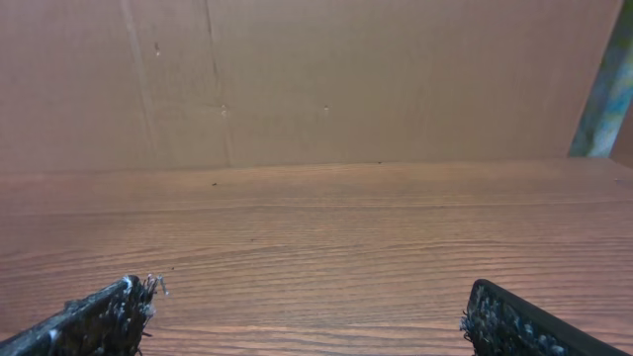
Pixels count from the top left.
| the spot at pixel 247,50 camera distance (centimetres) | 56 |
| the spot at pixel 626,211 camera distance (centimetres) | 45 |
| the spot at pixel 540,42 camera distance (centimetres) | 54 |
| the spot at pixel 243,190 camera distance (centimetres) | 55 |
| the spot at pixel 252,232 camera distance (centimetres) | 44 |
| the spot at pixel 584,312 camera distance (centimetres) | 30 |
